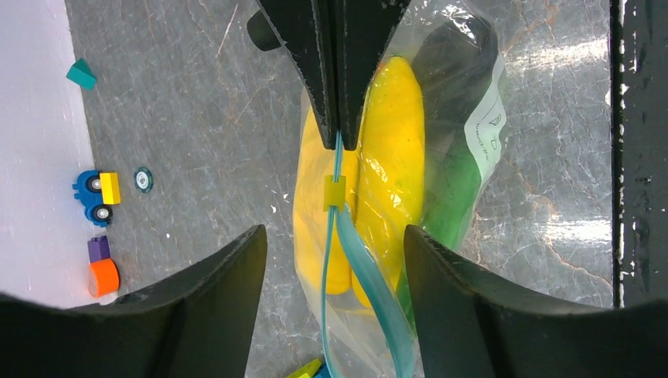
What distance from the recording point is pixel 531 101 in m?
0.305

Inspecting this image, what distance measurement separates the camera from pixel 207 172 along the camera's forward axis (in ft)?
1.537

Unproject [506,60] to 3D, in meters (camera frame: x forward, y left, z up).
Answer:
(0.309, -0.152, 0.119)

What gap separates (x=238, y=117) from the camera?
1.426ft

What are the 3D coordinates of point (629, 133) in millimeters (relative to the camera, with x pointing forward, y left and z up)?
(280, -241, 47)

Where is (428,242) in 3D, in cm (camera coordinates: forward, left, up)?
(12.0, -3.1, -1.8)

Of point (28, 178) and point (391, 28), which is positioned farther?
point (28, 178)

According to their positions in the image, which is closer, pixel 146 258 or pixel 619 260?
pixel 619 260

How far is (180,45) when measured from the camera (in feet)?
1.495

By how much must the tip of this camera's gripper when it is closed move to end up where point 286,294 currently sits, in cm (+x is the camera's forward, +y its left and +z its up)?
(29.5, 6.7, -11.8)

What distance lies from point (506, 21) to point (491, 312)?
32.1cm

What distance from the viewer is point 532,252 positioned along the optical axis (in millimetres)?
322

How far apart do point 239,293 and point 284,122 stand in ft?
1.068

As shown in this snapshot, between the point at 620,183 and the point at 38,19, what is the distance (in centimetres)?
79.2

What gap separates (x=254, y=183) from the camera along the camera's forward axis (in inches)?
17.29

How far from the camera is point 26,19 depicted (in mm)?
515

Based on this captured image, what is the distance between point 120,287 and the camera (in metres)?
0.584

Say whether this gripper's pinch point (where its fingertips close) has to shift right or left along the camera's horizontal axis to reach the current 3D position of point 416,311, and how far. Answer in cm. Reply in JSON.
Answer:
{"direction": "right", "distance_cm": 3.0}

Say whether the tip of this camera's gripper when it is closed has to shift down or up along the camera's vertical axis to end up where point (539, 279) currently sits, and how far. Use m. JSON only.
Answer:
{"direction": "down", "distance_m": 0.067}

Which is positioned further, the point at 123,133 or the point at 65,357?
the point at 123,133

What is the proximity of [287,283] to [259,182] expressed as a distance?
0.444 ft

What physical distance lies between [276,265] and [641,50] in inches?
16.67

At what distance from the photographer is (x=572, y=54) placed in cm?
28.9

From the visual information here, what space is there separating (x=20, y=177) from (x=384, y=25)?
2.107 feet

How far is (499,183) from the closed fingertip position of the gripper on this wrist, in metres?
0.236

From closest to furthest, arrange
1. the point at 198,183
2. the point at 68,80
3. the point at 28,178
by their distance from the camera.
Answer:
1. the point at 198,183
2. the point at 28,178
3. the point at 68,80

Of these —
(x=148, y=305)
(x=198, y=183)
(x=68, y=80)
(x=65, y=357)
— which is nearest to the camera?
(x=65, y=357)
